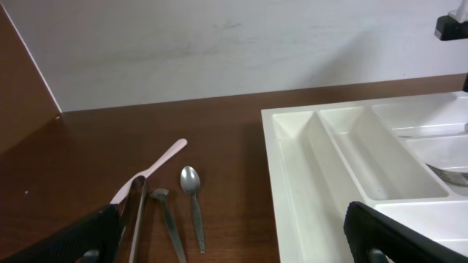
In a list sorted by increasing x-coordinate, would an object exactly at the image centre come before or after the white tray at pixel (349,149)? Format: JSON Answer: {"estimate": "before"}
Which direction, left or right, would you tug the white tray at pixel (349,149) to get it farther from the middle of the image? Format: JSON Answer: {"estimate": "right"}
